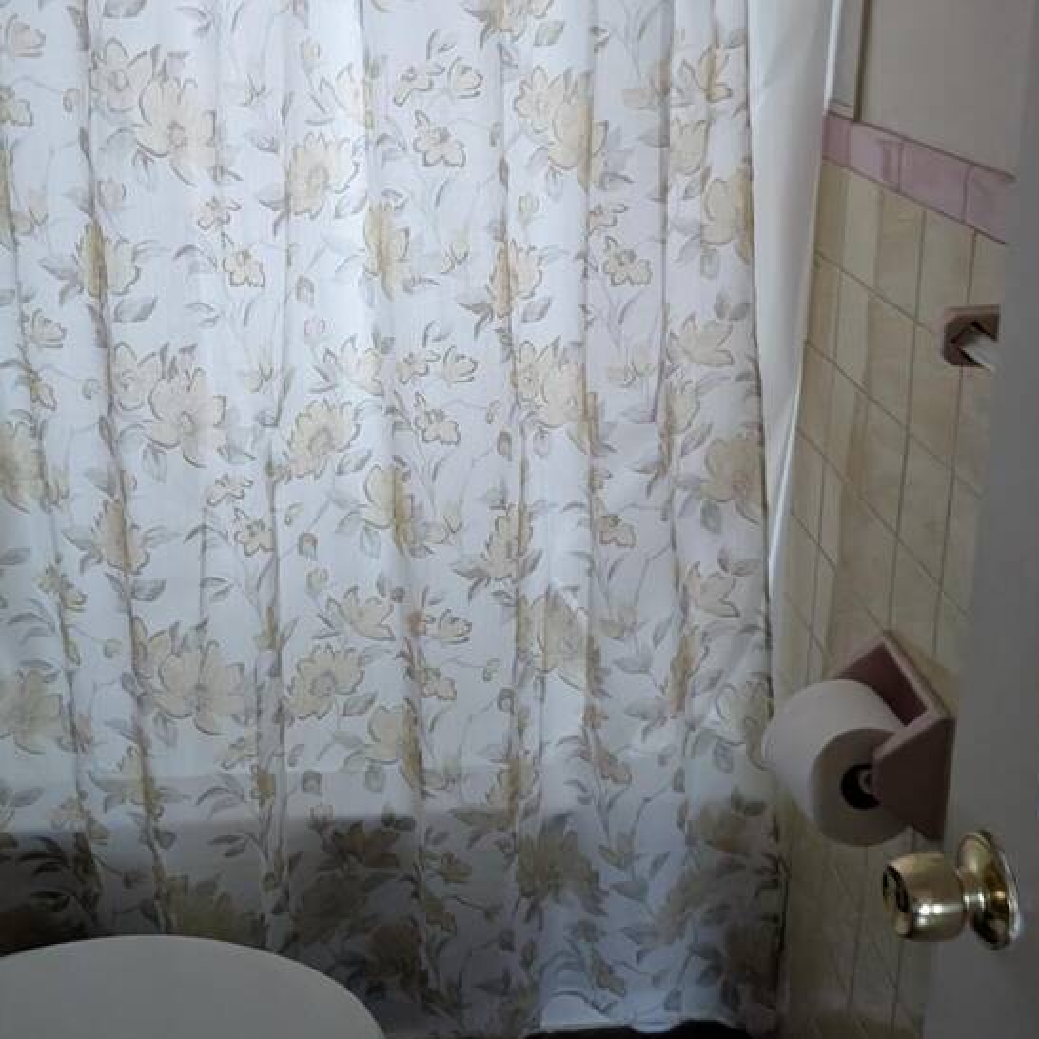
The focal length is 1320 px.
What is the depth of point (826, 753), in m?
1.24
